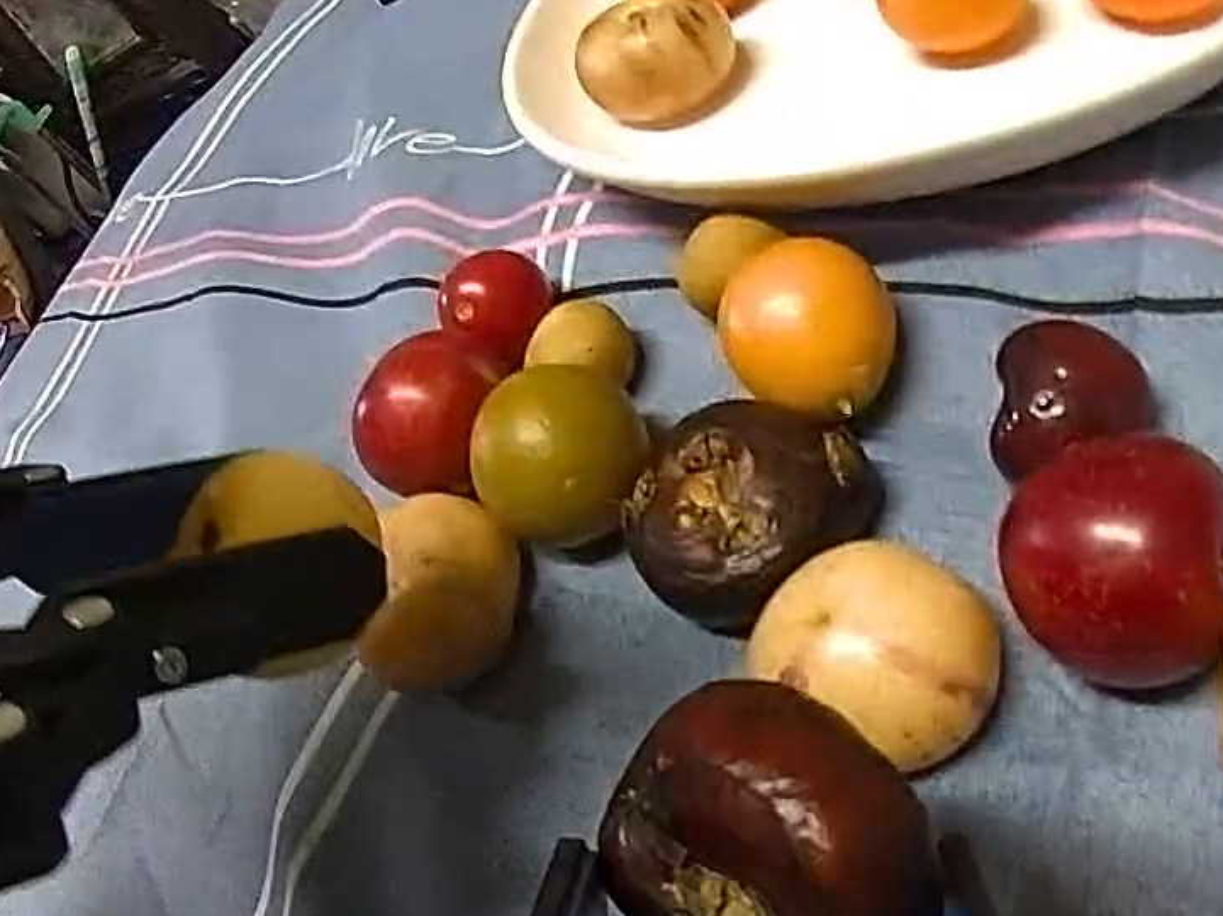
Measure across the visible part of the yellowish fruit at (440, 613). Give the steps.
True span ≈ 4.2 cm
Edges: (426, 691), (463, 498)
Span in the image = √((463 - 426)² + (691 - 498)²) = 197 px
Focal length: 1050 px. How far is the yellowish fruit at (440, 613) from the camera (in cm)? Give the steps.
Depth = focal length × true span / span in the image = 1050 × 4.2 / 197 = 22.4 cm
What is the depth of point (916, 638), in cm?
15.8
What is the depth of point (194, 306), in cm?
36.7
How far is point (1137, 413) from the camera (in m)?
0.171
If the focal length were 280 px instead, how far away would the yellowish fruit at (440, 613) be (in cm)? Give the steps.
Depth = focal length × true span / span in the image = 280 × 4.2 / 197 = 6.0 cm
